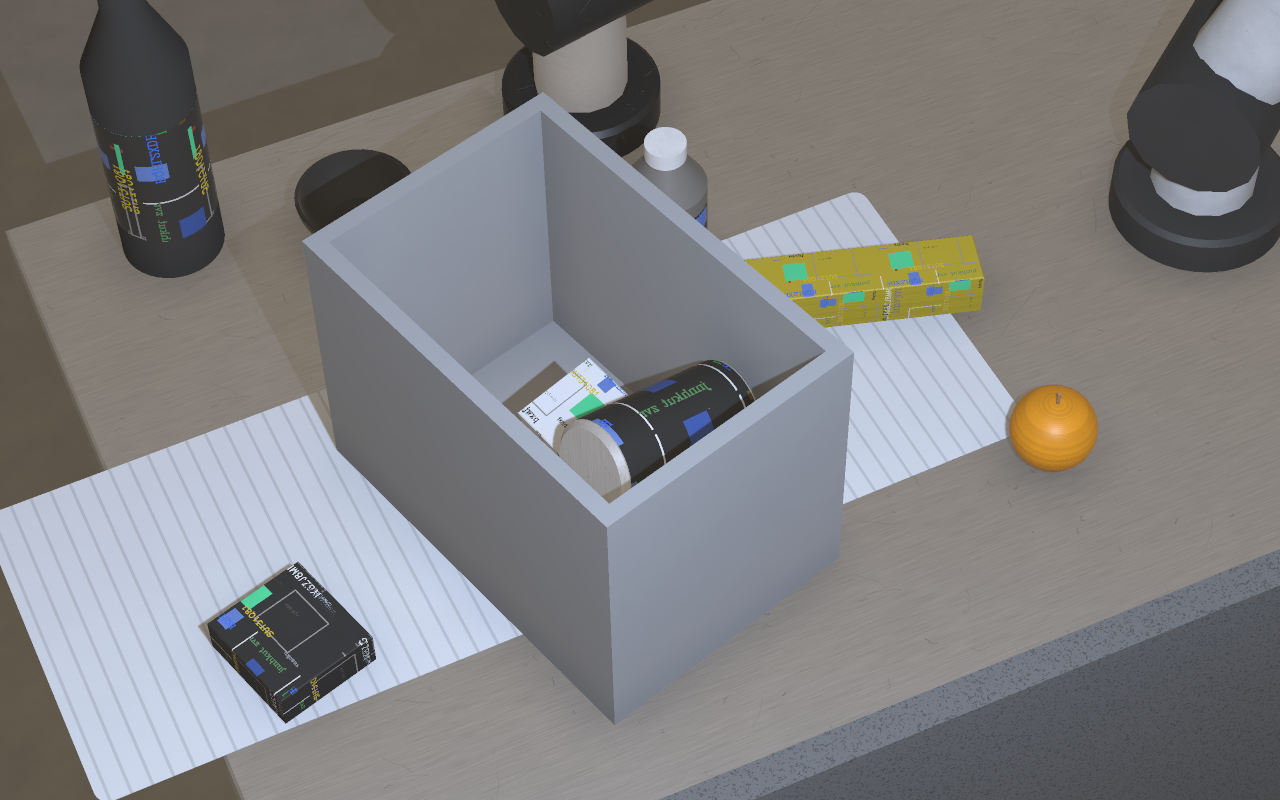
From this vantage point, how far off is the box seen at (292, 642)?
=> 1.80 metres.
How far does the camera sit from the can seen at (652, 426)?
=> 1.72 metres.
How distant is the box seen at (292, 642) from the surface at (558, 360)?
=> 0.31 metres.
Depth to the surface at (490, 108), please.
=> 2.13 metres.
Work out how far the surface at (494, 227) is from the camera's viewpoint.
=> 1.87 metres.
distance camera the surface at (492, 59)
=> 3.21 metres.
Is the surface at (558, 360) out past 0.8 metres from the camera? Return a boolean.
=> True
